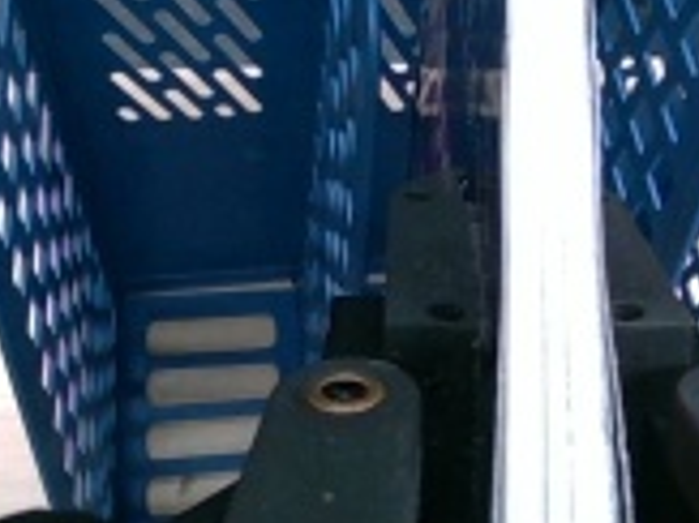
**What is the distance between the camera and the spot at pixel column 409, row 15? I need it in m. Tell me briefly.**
From the lens, the spot at pixel column 409, row 15 is about 0.295 m away.

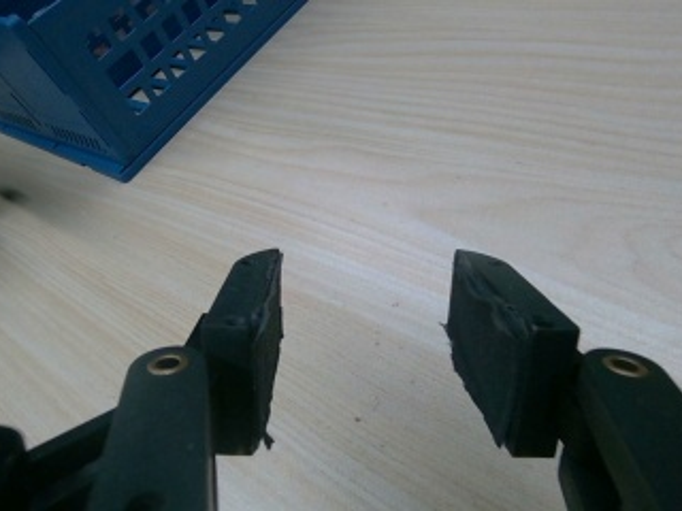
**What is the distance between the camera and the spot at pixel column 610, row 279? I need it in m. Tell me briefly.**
From the lens, the spot at pixel column 610, row 279 is about 0.157 m away.

